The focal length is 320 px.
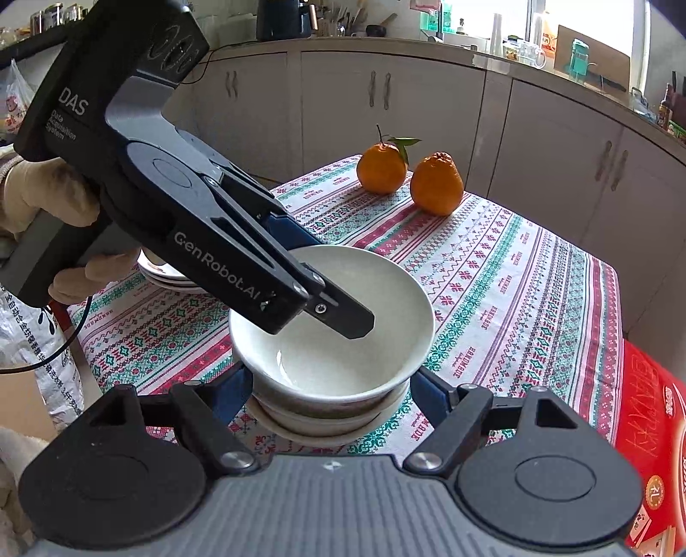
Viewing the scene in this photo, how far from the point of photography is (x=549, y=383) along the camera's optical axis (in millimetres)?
247

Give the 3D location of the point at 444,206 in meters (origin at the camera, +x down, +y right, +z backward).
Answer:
(-0.126, 0.162, -0.429)

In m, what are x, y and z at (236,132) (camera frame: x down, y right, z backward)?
(-0.888, -0.526, -1.544)

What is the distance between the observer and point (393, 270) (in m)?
0.18

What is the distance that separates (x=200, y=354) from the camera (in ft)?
0.87

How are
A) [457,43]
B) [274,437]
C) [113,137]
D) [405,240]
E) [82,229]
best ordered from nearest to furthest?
[113,137] → [82,229] → [274,437] → [405,240] → [457,43]

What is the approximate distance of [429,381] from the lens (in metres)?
0.12

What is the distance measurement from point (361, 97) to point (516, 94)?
576mm

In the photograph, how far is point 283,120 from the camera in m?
1.32

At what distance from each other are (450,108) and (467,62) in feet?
0.60

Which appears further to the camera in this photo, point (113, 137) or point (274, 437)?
point (274, 437)

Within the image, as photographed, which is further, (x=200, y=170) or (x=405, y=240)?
(x=405, y=240)

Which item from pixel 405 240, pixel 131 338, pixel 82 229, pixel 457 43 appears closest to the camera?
pixel 82 229

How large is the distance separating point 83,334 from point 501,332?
44.5 centimetres

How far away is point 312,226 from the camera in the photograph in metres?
0.42

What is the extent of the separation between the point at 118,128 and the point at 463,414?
0.464 feet

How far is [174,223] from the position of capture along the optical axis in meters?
0.08

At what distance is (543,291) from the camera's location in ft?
1.12

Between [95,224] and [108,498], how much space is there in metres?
0.12

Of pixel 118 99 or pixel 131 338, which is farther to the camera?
pixel 131 338

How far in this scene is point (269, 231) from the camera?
19.4cm

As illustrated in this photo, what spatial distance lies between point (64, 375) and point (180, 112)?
5.153 feet

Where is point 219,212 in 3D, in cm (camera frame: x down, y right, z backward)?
(-2.7, -3.7, -9.8)
